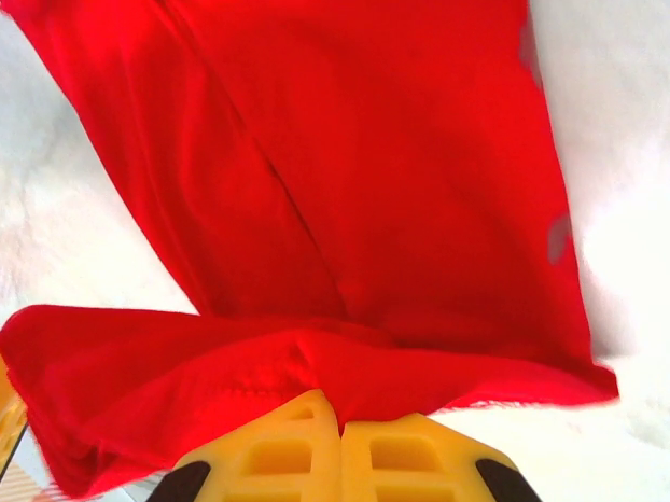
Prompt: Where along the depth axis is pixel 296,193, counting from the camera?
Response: Pixel 296,193 sits about 19.2 cm away.

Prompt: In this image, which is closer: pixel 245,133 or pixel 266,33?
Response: Pixel 266,33.

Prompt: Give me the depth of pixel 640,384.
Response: It's roughly 17.3 cm from the lens.

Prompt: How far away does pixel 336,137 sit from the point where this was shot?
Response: 16.9 cm or so.

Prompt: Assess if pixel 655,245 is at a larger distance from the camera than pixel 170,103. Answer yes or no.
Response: no

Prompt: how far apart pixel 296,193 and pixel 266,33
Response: Close to 6.5 cm.

